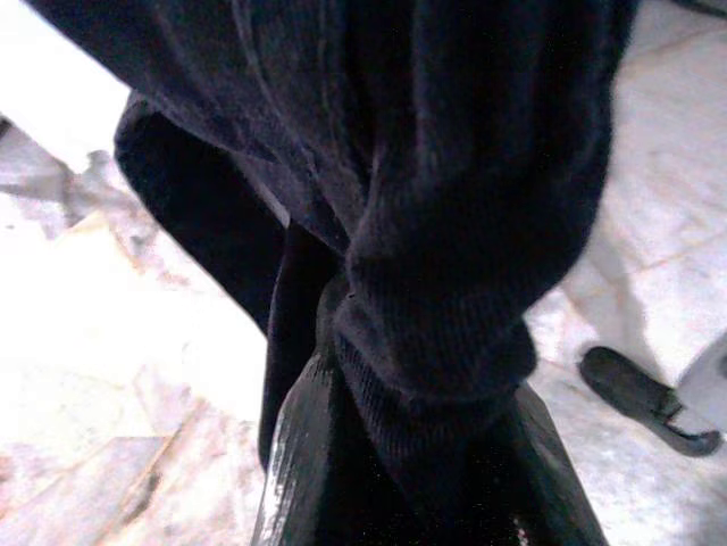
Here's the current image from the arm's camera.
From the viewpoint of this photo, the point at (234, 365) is 74 cm away.
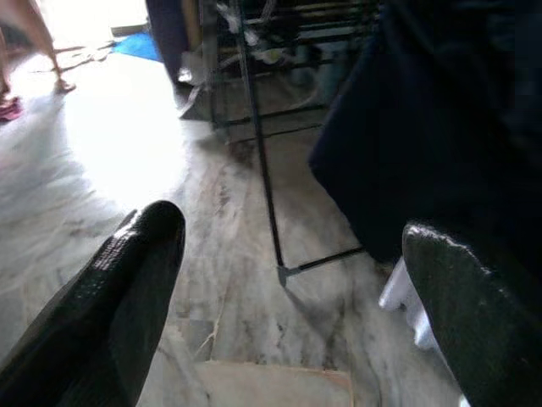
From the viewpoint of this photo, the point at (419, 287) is 9 cm away.
